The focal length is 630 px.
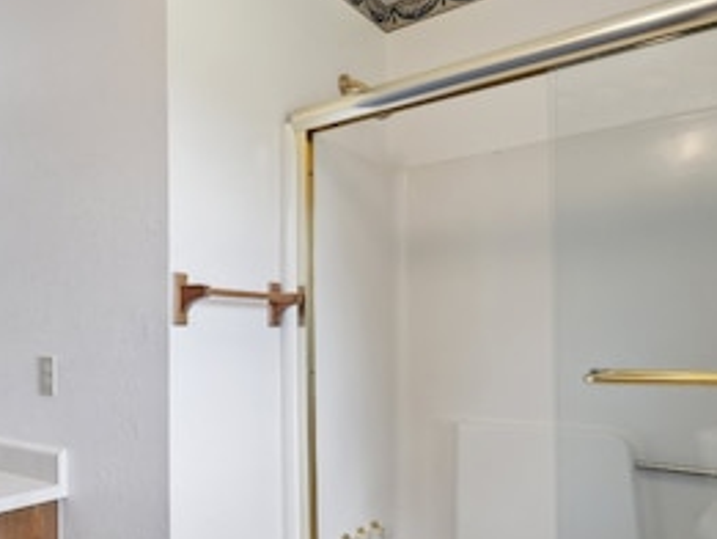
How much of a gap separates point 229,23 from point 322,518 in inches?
55.0

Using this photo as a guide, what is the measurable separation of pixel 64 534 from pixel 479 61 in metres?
1.54

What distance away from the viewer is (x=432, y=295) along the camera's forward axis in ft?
7.84

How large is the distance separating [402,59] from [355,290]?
91 cm

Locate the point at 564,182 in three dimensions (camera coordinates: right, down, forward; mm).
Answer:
(563, -247, 2241)

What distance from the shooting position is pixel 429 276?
2.40 metres

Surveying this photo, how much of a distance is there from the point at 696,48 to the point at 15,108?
1.91 m

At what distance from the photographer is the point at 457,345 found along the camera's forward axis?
2.33 metres

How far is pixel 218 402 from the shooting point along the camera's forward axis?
1.53 meters

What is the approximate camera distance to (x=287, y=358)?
1.81 meters

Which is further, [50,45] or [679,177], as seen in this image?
[679,177]

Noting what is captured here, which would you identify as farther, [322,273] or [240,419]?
[322,273]

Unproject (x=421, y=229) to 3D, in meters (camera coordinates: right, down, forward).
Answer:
(0.17, -0.13, 2.42)

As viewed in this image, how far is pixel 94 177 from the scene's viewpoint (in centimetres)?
149

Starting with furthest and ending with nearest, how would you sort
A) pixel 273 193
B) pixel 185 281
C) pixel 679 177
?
pixel 679 177 → pixel 273 193 → pixel 185 281

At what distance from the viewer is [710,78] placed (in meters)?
2.13

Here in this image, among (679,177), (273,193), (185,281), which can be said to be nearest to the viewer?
(185,281)

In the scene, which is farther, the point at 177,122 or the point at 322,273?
the point at 322,273

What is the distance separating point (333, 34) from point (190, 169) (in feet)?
2.96

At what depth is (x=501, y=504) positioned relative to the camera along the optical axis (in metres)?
2.17

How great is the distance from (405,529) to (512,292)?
2.89ft

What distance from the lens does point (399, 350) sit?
2.40 metres

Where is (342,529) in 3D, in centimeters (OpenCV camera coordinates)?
(-7, 81, 196)
